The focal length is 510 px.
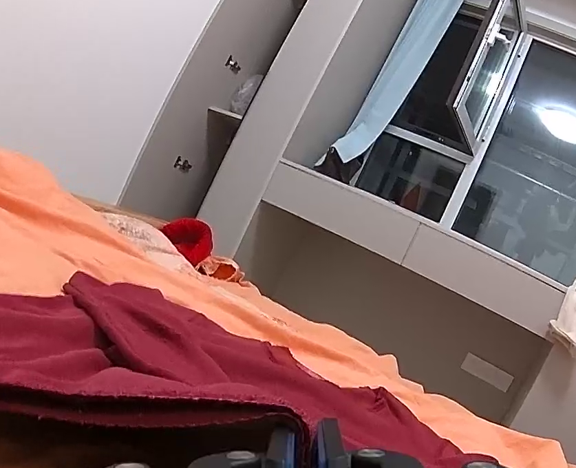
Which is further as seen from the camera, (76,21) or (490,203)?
(490,203)

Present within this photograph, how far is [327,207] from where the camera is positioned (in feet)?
7.18

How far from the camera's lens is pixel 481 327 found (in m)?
2.31

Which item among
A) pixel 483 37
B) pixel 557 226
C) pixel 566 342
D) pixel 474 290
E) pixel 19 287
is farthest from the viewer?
pixel 557 226

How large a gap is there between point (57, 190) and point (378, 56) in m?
2.12

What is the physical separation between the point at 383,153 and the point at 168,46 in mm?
1353

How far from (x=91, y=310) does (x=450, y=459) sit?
0.41m

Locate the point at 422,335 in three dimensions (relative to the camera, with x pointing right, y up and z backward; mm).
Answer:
(666, -491, -2424)

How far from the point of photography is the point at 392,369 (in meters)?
1.35

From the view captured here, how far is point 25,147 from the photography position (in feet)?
6.14

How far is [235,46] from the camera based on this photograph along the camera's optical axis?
2.56 meters

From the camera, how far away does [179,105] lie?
2442 mm

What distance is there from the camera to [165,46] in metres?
2.23

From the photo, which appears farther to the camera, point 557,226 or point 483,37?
point 557,226

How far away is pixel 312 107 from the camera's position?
7.809 feet

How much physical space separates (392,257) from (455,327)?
628 mm

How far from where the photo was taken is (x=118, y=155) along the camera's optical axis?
90.00 inches

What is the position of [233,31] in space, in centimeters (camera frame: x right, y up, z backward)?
(-28.4, 106.2, -251.0)

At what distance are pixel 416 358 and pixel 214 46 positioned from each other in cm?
185.9

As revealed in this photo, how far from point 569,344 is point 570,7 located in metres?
2.01

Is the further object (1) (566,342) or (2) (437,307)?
(2) (437,307)

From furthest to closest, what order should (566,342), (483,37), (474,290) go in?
(483,37), (474,290), (566,342)

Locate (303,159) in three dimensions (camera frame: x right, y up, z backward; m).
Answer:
(0.075, 0.365, -2.479)
